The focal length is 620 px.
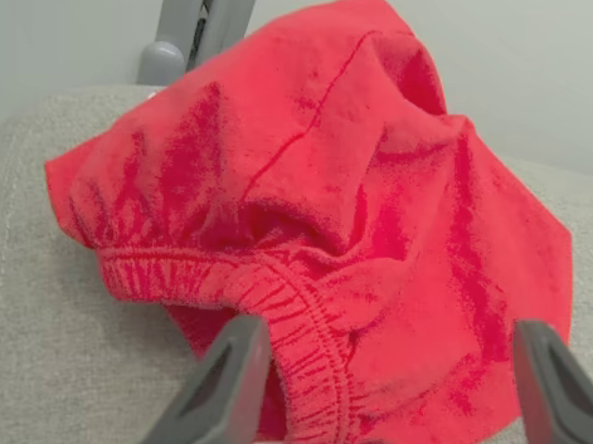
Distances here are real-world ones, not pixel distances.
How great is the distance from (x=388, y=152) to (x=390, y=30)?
0.05 m

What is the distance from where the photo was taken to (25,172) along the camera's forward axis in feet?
0.98

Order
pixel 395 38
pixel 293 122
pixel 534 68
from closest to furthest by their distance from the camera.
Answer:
pixel 293 122
pixel 395 38
pixel 534 68

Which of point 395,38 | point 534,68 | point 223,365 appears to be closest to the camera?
point 223,365

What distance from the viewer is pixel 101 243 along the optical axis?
20.7cm

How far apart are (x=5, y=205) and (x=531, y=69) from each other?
1.958 ft

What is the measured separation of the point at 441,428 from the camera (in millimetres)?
190

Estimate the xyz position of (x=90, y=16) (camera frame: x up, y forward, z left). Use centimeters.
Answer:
(18.5, 60.0, 18.5)

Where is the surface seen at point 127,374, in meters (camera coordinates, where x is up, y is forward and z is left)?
(-0.053, 0.218, 0.058)

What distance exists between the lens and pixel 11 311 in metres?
0.24

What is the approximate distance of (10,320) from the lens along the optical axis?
9.31 inches

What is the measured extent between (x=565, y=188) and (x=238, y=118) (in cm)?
32.1

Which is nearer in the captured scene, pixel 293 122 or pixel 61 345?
pixel 293 122

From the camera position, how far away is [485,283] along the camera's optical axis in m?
0.21

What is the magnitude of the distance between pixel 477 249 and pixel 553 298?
0.142ft

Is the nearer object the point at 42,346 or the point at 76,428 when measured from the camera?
the point at 76,428

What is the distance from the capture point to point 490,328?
0.20 meters

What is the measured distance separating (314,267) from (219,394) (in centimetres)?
8.5

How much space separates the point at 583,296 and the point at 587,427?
27.7 centimetres

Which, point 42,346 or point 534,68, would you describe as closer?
point 42,346

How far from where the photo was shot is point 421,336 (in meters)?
0.18

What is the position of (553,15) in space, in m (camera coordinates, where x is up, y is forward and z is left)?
(0.222, 0.659, -0.276)

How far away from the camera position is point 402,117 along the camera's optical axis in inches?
7.79
